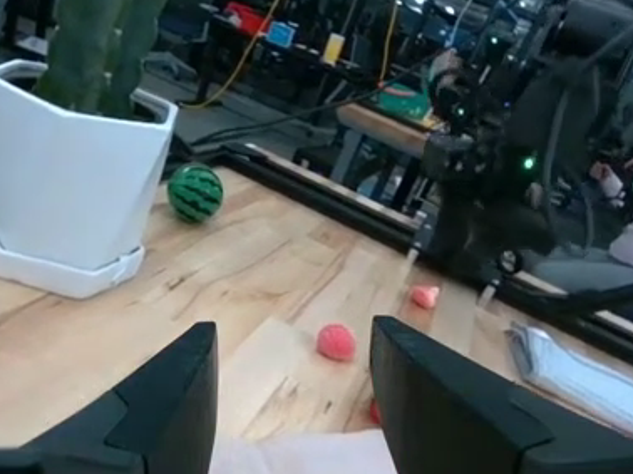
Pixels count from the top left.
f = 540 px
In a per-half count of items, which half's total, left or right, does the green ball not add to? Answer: right
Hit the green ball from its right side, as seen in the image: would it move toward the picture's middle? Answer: no
